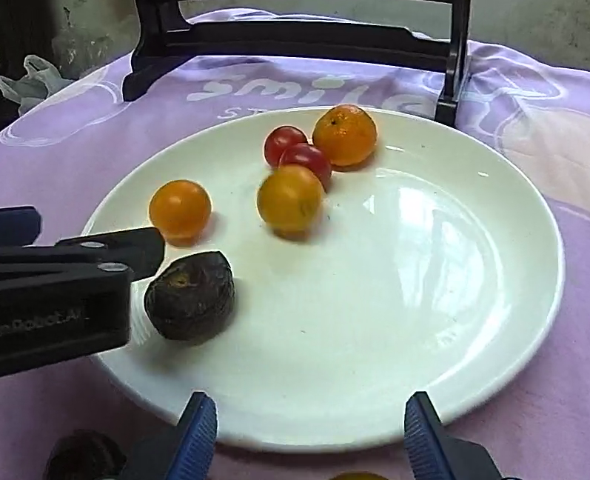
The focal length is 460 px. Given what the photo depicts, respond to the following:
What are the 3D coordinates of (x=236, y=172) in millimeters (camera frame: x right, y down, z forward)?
(-40, -47, 314)

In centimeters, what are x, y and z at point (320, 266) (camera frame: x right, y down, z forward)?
(1.3, 1.4, 24.2)

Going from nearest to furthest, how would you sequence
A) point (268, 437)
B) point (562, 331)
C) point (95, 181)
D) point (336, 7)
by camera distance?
point (268, 437) → point (562, 331) → point (95, 181) → point (336, 7)

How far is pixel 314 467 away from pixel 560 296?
0.414 feet

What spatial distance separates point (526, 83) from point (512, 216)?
0.260 m

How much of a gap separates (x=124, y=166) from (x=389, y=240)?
8.57 inches

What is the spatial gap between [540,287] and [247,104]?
293mm

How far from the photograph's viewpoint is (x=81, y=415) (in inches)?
7.37

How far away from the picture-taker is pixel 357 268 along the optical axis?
23.8cm

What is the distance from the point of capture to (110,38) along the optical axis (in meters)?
1.313

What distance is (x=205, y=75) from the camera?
19.16 inches

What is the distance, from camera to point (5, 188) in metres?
0.346

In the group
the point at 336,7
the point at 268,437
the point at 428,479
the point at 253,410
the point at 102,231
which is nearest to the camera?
the point at 428,479

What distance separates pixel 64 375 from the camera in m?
0.204

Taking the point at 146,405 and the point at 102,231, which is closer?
the point at 146,405

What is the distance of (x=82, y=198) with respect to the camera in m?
0.319

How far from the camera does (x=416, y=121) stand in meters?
0.302

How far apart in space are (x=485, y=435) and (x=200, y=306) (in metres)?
0.136

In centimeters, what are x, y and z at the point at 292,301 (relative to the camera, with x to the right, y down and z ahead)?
(-0.1, 3.1, 22.5)

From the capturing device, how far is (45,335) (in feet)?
0.309

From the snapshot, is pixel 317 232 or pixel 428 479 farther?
pixel 317 232

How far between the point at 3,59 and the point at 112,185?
1.361 m

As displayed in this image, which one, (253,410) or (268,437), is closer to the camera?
(268,437)
